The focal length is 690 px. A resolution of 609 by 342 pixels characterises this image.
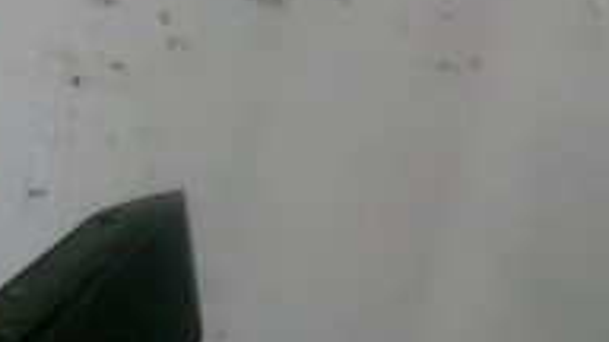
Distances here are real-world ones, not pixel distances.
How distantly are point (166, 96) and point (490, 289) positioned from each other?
142 mm

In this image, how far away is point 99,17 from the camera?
0.267m

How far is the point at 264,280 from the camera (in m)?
0.275

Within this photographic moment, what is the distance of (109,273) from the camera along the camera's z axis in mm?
75

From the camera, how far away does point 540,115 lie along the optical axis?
242mm

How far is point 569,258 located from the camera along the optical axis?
249mm

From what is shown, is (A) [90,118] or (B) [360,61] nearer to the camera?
(B) [360,61]

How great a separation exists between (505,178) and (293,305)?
97mm

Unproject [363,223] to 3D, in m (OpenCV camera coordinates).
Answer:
(0.023, 0.020, 0.263)

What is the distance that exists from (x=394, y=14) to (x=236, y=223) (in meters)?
0.099

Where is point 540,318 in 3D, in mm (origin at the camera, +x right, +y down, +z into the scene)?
(91, 57, 256)

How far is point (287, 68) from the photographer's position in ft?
0.843

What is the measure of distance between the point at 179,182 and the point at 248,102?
4.2 centimetres

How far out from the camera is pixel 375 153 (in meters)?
0.256

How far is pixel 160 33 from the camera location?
26.4 centimetres

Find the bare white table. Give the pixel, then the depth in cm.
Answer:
(464, 115), 24.7 cm

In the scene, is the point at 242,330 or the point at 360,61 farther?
the point at 242,330
